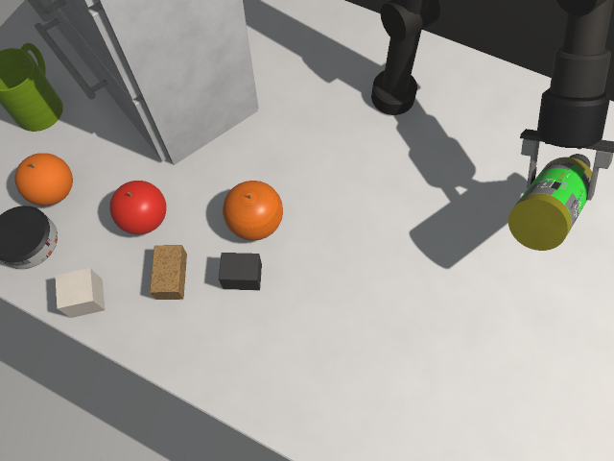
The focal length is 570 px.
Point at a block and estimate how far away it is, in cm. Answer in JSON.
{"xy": [240, 271], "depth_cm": 74.9}
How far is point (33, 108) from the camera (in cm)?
84.7
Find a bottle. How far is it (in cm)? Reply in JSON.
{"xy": [552, 204], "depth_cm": 60.5}
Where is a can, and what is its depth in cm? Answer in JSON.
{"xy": [26, 237], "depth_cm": 78.2}
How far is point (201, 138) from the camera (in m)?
0.860
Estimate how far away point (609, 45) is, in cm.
93.9
